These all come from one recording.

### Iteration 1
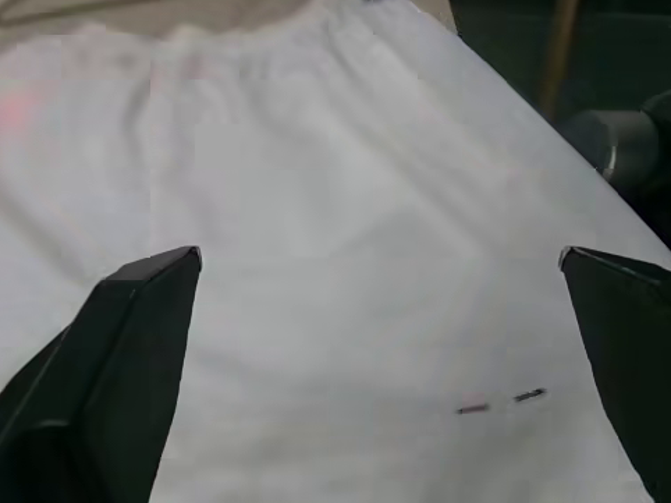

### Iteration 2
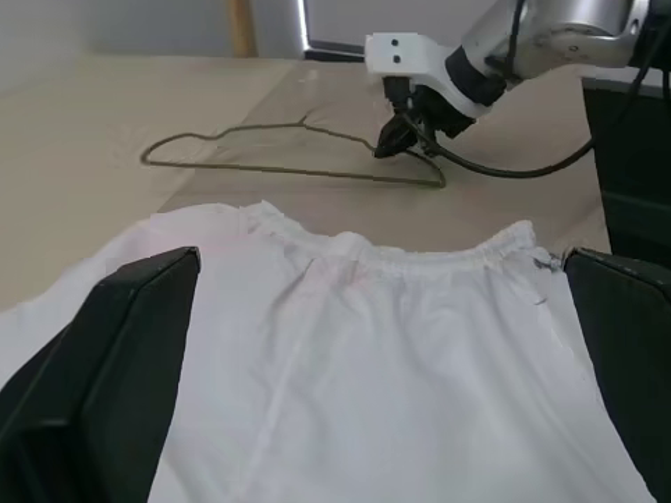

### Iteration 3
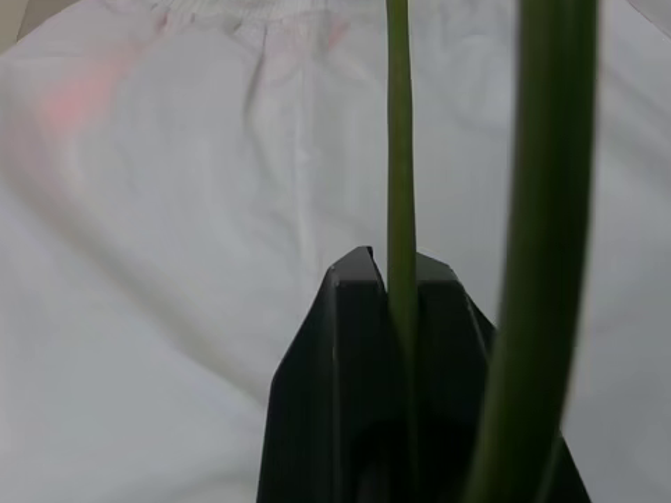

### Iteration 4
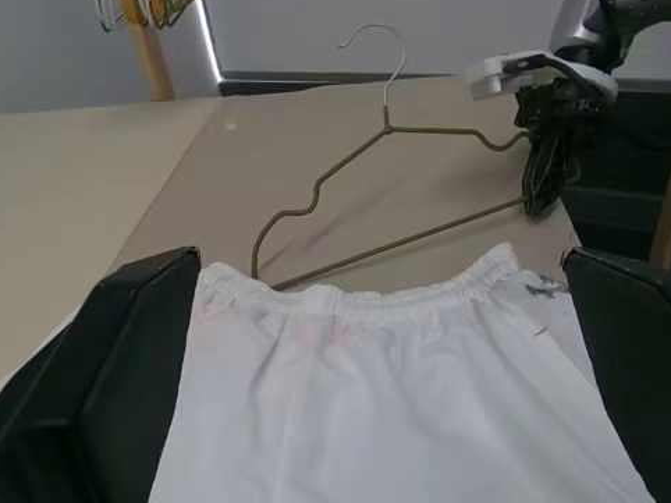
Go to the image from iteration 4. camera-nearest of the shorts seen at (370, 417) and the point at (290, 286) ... The shorts seen at (370, 417)
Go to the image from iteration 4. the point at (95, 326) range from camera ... 7.0 cm
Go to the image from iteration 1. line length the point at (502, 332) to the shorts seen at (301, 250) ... 10.8 cm
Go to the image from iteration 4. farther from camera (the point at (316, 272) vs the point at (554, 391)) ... The point at (316, 272)
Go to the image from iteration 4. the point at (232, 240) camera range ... 47.2 cm
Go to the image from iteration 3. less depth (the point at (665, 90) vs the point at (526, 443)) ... The point at (526, 443)
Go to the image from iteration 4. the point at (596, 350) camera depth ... 9.3 cm
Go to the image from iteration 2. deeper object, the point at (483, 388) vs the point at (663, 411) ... The point at (483, 388)
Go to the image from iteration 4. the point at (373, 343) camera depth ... 33.7 cm
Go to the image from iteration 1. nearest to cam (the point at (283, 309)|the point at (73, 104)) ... The point at (283, 309)
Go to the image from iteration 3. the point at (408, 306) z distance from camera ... 7.5 cm
